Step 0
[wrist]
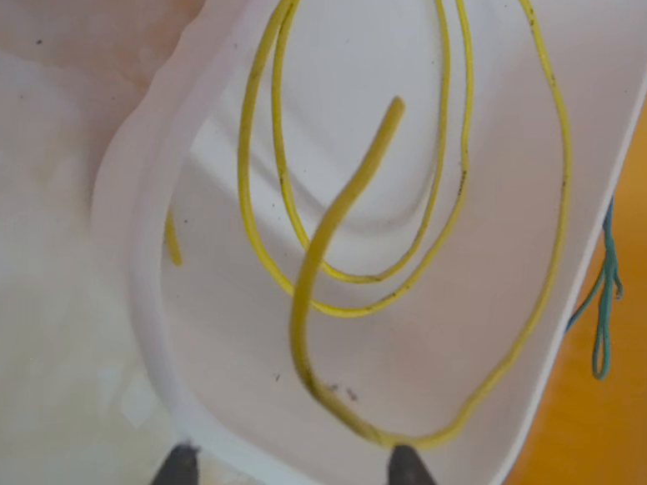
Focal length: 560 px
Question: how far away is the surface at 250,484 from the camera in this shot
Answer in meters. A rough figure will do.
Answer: 0.22 m

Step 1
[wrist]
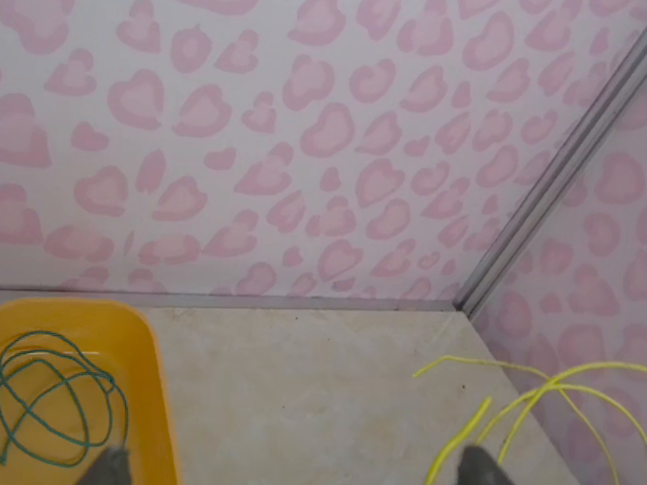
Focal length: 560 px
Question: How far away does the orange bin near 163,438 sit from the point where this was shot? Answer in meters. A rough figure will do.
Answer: 0.51 m

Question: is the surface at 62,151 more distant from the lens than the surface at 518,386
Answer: No

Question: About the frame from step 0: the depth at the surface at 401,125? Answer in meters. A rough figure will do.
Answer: 0.24 m

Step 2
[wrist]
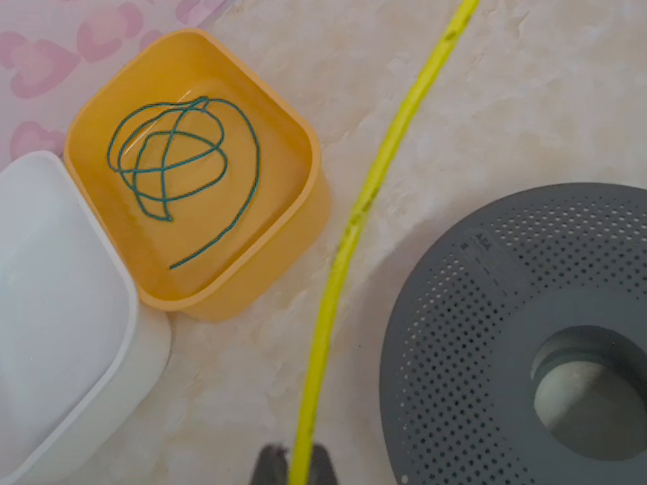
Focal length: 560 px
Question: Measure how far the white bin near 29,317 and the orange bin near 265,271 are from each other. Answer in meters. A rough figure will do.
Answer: 0.24 m

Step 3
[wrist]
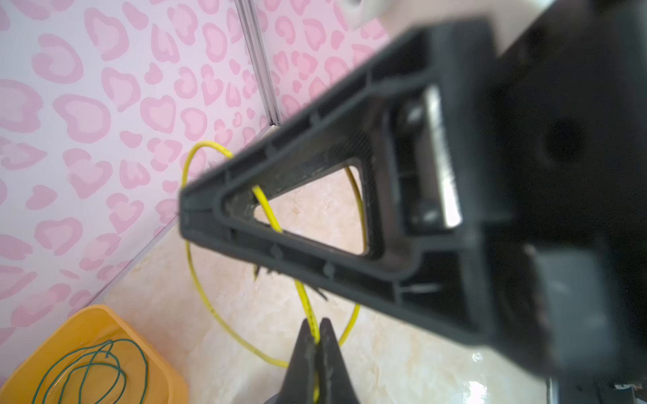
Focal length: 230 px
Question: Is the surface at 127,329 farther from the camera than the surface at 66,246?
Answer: No

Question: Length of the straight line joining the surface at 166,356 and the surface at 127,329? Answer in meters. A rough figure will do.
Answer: 0.08 m

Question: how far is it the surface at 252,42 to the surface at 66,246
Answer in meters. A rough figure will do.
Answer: 0.57 m

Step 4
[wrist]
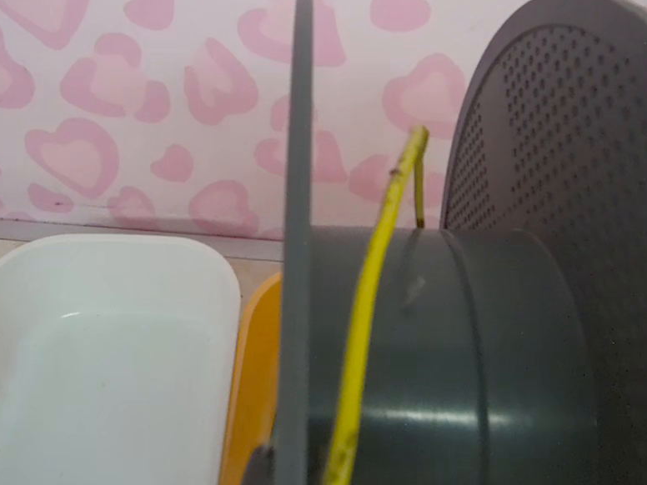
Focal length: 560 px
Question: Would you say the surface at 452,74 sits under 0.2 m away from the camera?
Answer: No

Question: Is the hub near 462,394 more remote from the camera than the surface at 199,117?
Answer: No

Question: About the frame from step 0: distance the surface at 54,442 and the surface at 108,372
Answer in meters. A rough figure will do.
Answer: 0.02 m

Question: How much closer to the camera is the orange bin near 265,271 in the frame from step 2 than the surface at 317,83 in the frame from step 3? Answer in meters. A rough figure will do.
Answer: 0.22 m

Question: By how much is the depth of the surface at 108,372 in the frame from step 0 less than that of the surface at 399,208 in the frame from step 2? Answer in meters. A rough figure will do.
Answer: 0.24 m

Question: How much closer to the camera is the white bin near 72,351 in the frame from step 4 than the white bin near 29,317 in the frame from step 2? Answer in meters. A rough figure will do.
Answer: 0.12 m

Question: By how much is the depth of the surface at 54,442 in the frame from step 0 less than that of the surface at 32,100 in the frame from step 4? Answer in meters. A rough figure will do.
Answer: 0.22 m

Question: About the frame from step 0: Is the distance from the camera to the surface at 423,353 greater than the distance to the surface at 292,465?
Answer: Yes

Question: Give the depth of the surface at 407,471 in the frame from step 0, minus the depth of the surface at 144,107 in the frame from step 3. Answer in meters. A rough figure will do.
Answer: -0.35 m

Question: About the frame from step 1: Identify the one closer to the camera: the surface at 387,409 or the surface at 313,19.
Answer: The surface at 313,19

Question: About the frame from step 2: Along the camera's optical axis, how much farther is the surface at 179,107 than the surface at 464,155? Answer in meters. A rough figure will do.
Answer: 0.09 m

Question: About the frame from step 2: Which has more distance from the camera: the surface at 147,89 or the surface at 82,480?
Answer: The surface at 147,89

